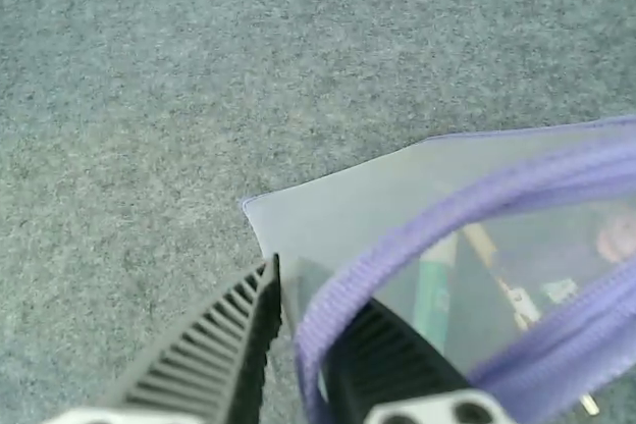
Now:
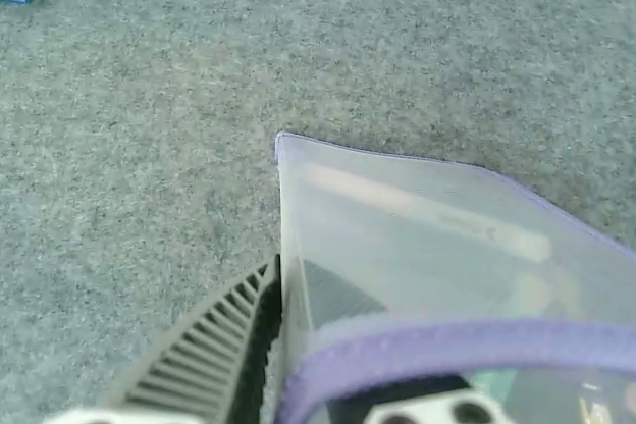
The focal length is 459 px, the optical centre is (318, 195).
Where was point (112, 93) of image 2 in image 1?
[17, 196]
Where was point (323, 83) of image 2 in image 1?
[205, 125]
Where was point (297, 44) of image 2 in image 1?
[173, 101]
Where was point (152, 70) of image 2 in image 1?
[49, 165]
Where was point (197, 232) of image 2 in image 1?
[121, 293]
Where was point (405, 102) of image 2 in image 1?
[282, 117]
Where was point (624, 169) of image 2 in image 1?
[489, 110]
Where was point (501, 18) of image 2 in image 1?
[345, 23]
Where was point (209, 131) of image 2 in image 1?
[112, 200]
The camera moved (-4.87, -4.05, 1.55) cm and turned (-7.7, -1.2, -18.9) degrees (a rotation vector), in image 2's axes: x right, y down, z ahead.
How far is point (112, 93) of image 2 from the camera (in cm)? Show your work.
In image 1: (17, 196)
Lens distortion: small
With the camera's turn undone = (17, 196) rotated by (7.7, 1.2, 18.9) degrees = (50, 38)
Parallax in x = 50 − 112 = -62 px
Pixels from centre = 50 − 318 = -268 px
Depth = (focal length × move right − pixels from centre × move ahead) ÷ parallax = (459 × (-4.87) − (-268) × 1.55) ÷ (-62) = (-2235.33 − (-415.4)) ÷ (-62) = -1819.93 ÷ (-62) = 29.4 cm
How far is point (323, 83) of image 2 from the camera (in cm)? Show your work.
In image 1: (205, 125)
Lens distortion: small
With the camera's turn undone = (205, 125) rotated by (7.7, 1.2, 18.9) degrees = (251, 29)
Parallax in x = 251 − 323 = -72 px
Pixels from centre = 251 − 318 = -67 px
Depth = (focal length × move right − pixels from centre × move ahead) ÷ parallax = (459 × (-4.87) − (-67) × 1.55) ÷ (-72) = (-2235.33 − (-103.85)) ÷ (-72) = -2131.48 ÷ (-72) = 29.6 cm
